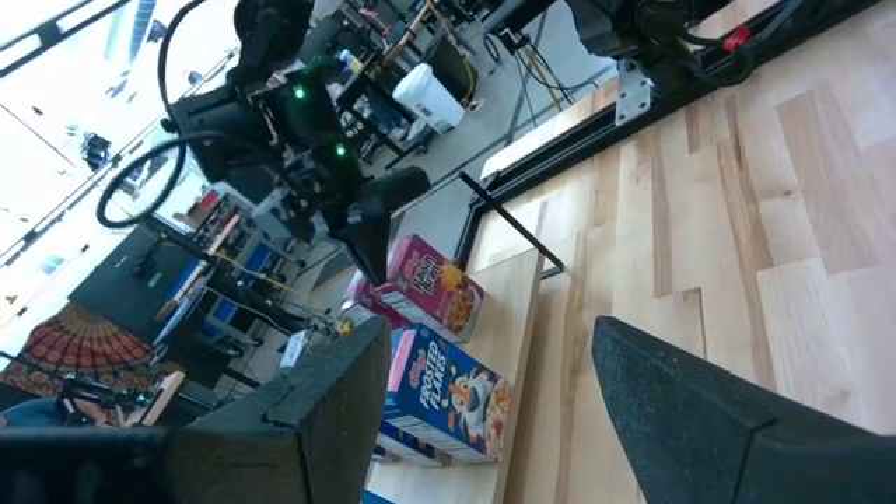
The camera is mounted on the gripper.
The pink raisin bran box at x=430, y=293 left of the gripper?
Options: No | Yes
Yes
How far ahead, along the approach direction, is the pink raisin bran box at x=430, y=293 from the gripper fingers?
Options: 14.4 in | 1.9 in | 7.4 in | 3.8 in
14.4 in
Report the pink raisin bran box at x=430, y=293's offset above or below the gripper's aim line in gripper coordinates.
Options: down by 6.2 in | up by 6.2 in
down by 6.2 in
